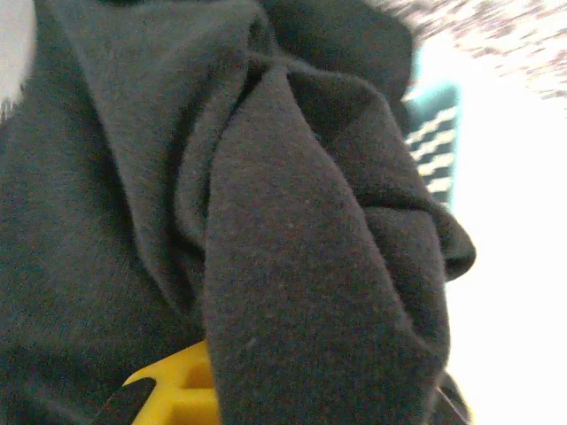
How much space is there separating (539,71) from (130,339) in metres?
0.297

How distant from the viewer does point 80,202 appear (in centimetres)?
8.8

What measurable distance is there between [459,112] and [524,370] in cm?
19.6

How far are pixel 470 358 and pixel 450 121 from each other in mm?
168

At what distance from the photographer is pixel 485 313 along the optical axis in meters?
0.254

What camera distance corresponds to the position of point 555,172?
0.946ft

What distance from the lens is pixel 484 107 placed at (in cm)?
28.4

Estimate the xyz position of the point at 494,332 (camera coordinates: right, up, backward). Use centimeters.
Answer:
(15.9, -8.6, -25.2)

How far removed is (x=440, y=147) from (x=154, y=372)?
18.6cm

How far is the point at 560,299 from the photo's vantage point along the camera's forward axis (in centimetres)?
26.5

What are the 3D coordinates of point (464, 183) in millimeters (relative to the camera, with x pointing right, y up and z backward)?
(148, 25, -275)

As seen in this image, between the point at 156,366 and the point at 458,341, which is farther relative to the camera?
the point at 458,341

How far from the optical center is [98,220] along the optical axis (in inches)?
3.48

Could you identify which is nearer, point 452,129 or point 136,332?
point 136,332

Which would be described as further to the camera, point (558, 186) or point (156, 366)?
point (558, 186)

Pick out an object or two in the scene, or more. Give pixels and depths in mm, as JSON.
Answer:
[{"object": "slatted basket", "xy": [434, 142], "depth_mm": 199}]

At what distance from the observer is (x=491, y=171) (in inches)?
11.04

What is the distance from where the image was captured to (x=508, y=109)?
276 millimetres
